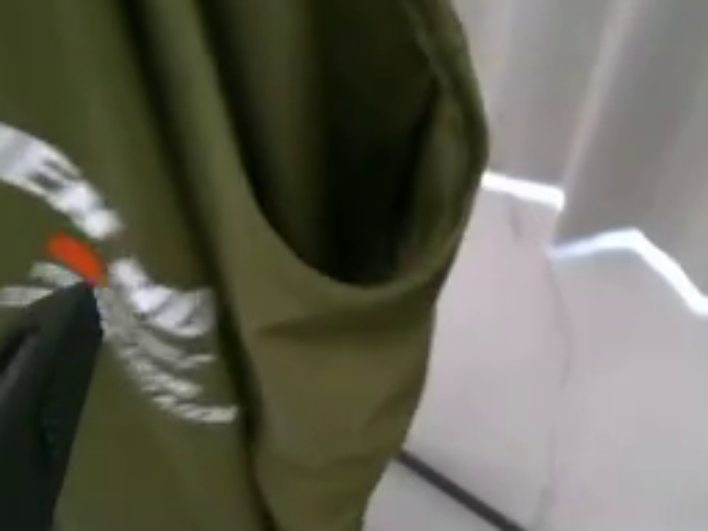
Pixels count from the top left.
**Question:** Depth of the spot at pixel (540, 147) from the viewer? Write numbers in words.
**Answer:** one hundred forty-six centimetres

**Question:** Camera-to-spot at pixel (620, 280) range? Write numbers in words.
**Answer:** one hundred forty-two centimetres

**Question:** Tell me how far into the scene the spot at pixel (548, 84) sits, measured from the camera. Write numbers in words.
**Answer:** one hundred thirty-seven centimetres

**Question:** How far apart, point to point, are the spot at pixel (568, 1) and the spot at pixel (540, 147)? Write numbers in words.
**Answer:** twenty-six centimetres

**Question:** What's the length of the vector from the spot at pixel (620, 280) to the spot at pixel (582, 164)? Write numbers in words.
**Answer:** nineteen centimetres

